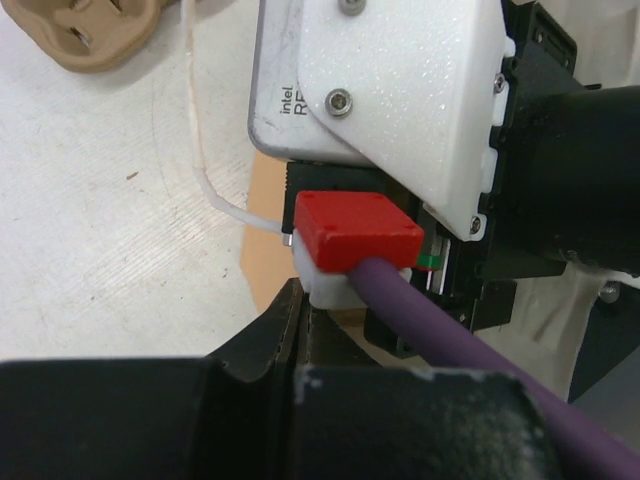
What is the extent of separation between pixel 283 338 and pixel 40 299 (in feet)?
1.238

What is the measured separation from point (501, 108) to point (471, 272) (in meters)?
0.050

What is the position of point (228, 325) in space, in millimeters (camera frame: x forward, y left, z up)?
(397, 90, -82)

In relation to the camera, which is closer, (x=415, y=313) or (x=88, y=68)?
(x=415, y=313)

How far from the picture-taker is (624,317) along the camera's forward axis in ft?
1.566

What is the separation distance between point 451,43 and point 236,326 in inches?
14.23

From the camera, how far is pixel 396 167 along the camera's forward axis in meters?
0.082

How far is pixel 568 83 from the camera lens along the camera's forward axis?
0.137m

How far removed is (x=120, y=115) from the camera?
1.241 feet

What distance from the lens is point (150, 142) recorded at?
0.383 metres

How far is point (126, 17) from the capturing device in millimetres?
362

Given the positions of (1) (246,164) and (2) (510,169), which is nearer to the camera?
(2) (510,169)

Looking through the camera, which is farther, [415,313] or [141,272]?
[141,272]

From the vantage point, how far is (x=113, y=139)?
1.237 ft

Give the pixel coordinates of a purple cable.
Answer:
(450, 350)

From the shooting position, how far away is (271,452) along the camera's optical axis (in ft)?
0.213

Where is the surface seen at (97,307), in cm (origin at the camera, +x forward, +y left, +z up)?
(37.6, 21.2, -6.1)

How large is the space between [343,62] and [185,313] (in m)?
0.355
